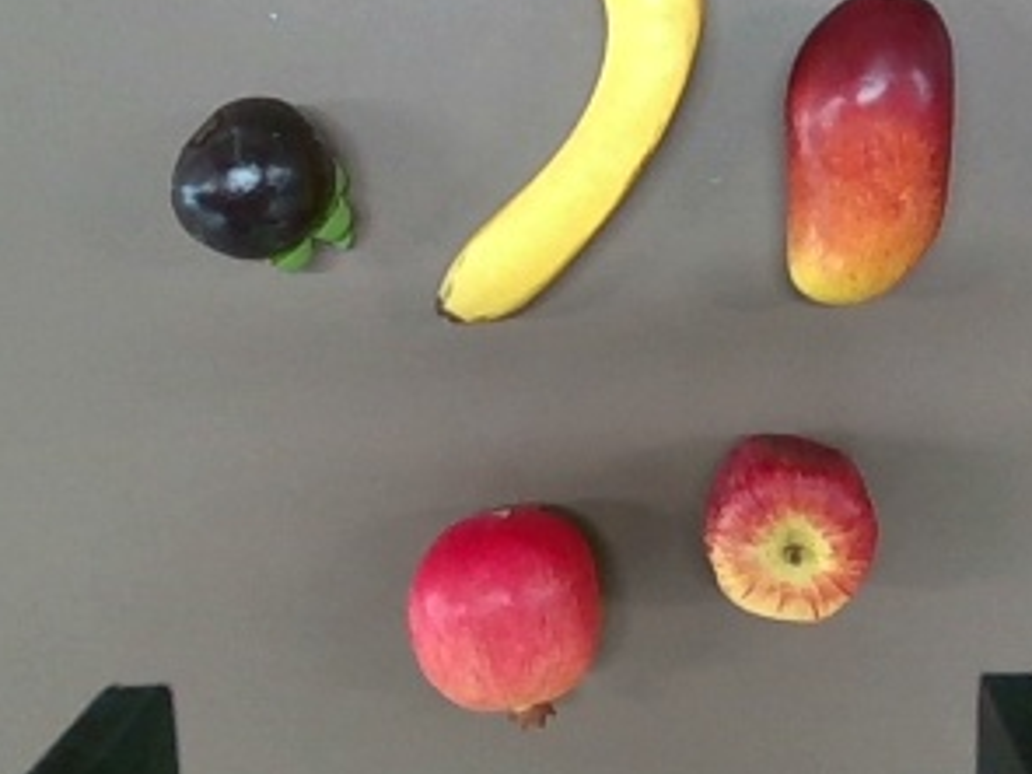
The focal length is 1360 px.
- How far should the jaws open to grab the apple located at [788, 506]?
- It's about 2.6 inches across.
